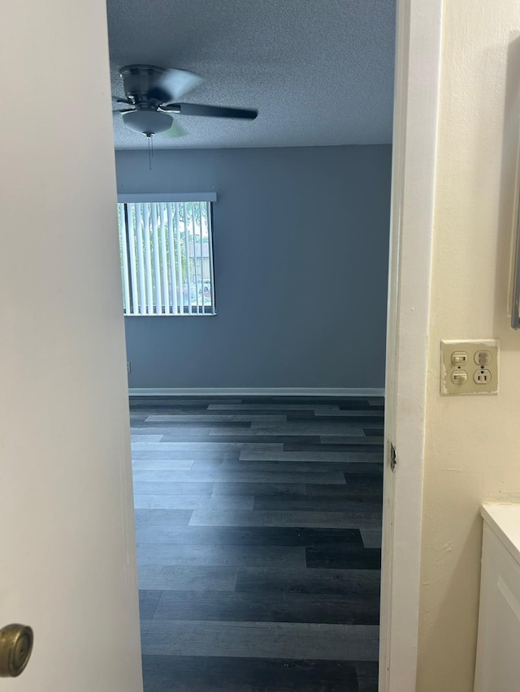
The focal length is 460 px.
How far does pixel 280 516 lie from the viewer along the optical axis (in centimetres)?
255

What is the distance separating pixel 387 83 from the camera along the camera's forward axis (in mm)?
2994

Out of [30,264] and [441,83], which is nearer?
[30,264]

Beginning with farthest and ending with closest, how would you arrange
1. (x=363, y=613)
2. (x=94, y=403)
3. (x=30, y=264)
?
(x=363, y=613), (x=94, y=403), (x=30, y=264)

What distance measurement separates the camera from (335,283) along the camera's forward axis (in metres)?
4.77

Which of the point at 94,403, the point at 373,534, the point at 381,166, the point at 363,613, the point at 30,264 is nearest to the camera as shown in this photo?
the point at 30,264

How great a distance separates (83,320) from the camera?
77 centimetres

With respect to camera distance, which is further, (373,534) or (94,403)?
(373,534)

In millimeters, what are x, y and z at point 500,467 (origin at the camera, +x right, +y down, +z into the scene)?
(534, 271, 1027)

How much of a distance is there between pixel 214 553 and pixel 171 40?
2.66 m

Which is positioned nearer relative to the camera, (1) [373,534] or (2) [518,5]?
(2) [518,5]

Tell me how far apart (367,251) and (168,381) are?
2519 millimetres

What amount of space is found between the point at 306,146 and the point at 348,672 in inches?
170

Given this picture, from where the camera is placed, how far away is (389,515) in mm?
1065

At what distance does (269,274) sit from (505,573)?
405cm

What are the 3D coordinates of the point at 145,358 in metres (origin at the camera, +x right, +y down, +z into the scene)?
(-1.24, 0.13, 5.00)

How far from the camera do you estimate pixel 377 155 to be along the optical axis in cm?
459

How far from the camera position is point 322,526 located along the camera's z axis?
2439 mm

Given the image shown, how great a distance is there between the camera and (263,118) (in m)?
3.75

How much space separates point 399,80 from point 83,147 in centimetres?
65

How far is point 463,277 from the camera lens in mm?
970

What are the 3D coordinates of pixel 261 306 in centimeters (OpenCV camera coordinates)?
(1, -42, 483)

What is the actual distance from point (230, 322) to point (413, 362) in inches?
156
